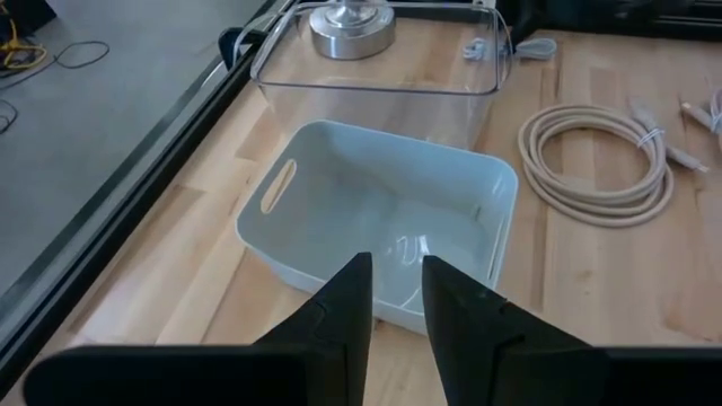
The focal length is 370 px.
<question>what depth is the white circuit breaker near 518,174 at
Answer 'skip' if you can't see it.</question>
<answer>skip</answer>
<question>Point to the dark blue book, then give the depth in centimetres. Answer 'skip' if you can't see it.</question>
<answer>skip</answer>
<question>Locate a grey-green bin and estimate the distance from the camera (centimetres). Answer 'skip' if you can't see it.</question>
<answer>384,209, 36.7 cm</answer>
